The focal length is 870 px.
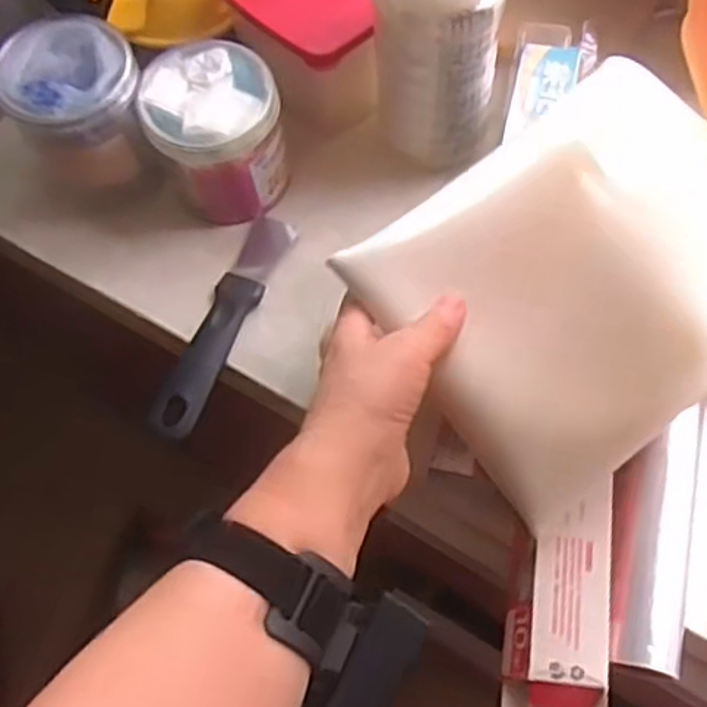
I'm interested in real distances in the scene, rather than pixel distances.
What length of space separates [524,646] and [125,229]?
37.8 cm

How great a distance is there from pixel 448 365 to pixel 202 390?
0.177m

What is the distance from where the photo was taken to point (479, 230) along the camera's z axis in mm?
461

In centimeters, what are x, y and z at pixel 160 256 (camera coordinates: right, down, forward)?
(-12.9, -6.6, 60.0)

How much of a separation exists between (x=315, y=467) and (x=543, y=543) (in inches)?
6.23

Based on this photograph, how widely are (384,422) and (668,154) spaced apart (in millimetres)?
249

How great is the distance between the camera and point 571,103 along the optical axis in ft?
1.664

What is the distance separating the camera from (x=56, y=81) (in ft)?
1.778

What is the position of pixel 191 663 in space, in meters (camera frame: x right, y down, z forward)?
(-0.056, 0.107, 0.311)

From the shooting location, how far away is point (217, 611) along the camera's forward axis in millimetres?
325

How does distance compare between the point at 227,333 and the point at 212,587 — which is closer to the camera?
the point at 212,587

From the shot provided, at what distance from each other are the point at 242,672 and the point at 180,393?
25.3cm

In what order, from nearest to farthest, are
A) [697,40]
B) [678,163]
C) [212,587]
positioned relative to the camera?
1. [212,587]
2. [697,40]
3. [678,163]

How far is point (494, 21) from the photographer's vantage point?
49.2 centimetres

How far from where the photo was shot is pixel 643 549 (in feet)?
1.524

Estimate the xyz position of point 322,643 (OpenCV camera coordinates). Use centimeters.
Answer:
(-1.1, 11.2, 34.2)

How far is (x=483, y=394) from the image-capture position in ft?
1.475

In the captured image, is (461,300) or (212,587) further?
(461,300)

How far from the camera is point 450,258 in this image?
0.453m

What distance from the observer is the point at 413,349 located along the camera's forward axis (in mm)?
411

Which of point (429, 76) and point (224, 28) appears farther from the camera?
point (224, 28)

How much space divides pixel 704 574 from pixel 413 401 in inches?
9.10

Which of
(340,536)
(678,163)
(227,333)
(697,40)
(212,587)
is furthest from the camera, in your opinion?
(227,333)
